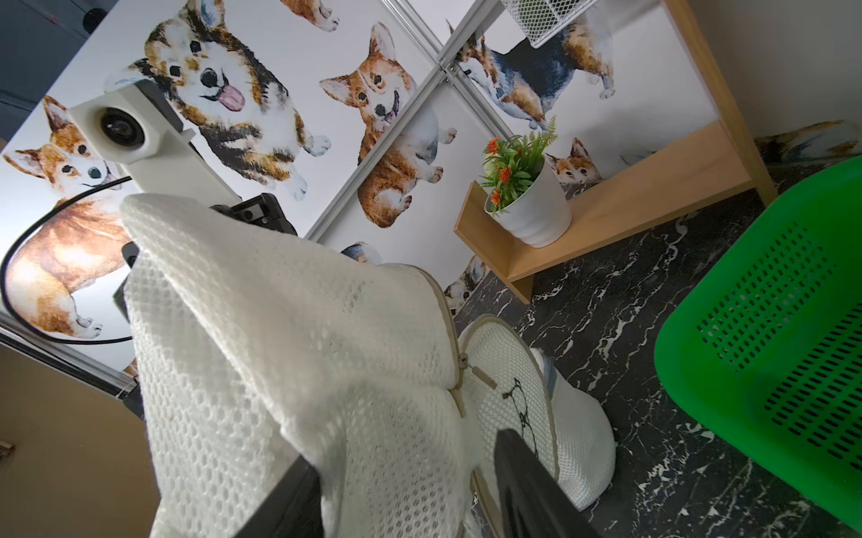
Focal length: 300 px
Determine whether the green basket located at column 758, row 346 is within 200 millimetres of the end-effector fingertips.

no

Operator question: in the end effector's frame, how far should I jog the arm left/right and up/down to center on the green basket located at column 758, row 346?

right 335 millimetres, down 106 millimetres

